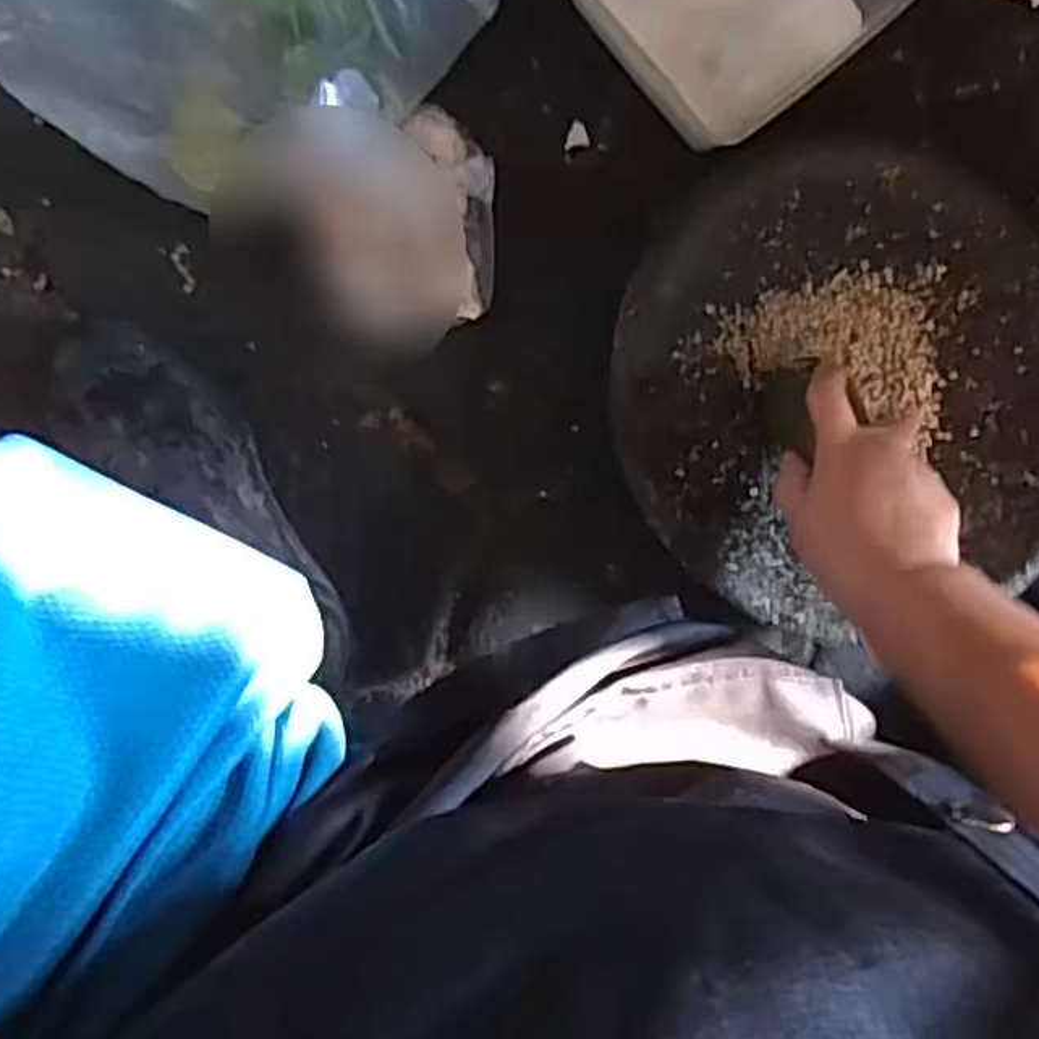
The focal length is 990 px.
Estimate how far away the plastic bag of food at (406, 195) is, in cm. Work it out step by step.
Opposite edges: (358, 73), (358, 340)
Real size: about 16.1 cm
Size in the image = 340 - 73 = 267 px
Distance from the camera = focal length * real size / size in the image = 990 * 16.1 / 267 = 59.7 cm
